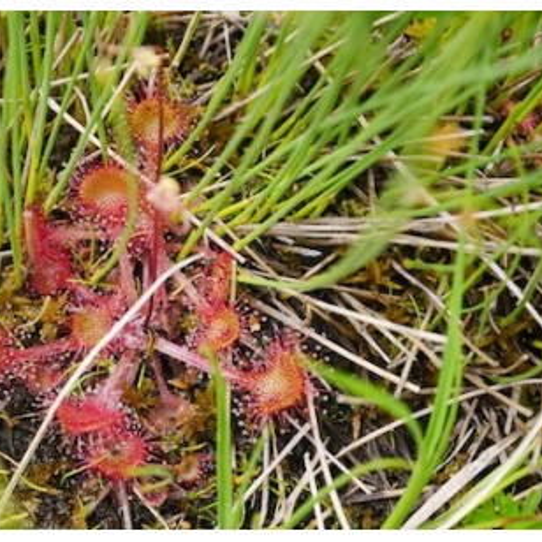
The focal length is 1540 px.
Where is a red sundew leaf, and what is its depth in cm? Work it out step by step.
Position in the image: (277, 380)
Endpoints: (257, 419), (296, 342)
Size in pixels = √((296 - 257)² + (419 - 342)²) = 86 px
Real size ≈ 1.1 cm
Distance = focal length × real size / size in pixels = 1540 × 1.1 / 86 = 19.7 cm
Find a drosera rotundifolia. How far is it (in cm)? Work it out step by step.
Position in the image: (152, 349)
Endpoints: (127, 99), (127, 518)
Size in pixels = 518 - 99 = 419 px
Real size ≈ 5.5 cm
Distance = focal length × real size / size in pixels = 1540 × 5.5 / 419 = 20.2 cm
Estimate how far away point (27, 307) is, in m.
0.203
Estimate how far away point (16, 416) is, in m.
0.201
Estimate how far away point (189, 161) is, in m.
0.211
